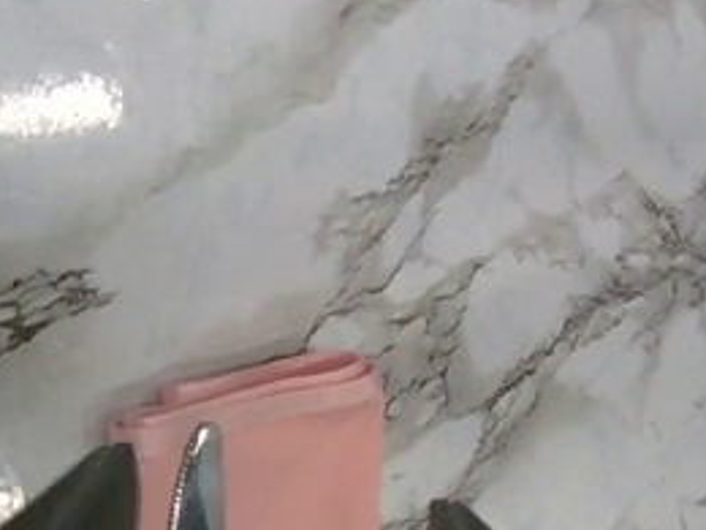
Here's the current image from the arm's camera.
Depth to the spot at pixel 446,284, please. about 367 millimeters
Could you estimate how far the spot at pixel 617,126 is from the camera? about 436 millimeters
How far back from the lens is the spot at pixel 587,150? about 423 millimeters
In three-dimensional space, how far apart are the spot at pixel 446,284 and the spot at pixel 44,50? about 161 millimeters
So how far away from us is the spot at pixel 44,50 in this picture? about 260 millimeters
